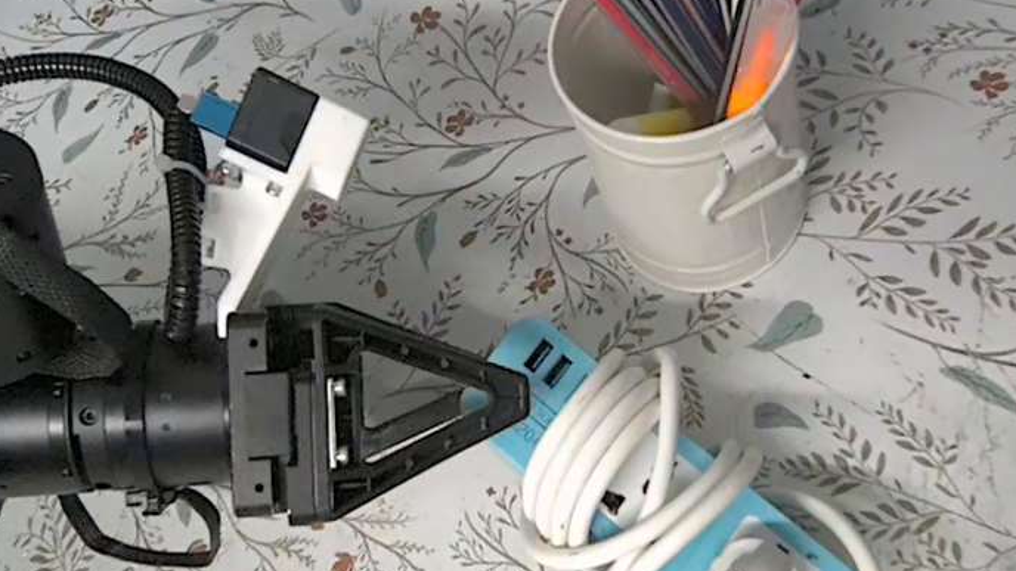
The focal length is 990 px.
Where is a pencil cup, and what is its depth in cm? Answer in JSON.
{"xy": [706, 199], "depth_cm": 37.8}
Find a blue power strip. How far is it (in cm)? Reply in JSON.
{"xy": [548, 359], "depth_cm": 38.4}
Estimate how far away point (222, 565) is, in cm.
46.3
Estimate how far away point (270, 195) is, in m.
0.360
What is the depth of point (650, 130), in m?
0.406
